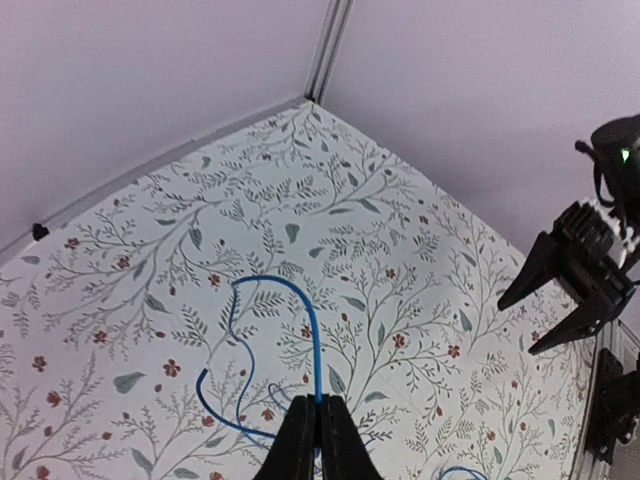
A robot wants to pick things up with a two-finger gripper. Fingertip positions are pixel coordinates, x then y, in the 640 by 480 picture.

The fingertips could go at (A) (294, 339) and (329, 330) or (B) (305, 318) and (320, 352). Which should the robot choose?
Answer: A

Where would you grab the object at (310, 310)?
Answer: [[297, 328], [328, 318]]

